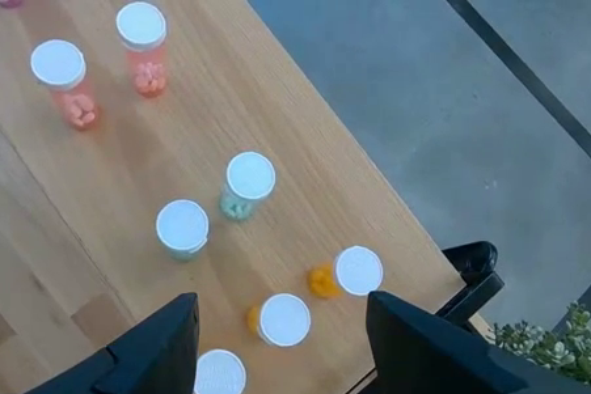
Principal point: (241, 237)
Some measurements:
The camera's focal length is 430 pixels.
What are the coordinates, in cm, of the bottle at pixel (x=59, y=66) in a camera-centered frame with axes x right, y down, z forward?
[-9.9, -8.9, 22.0]
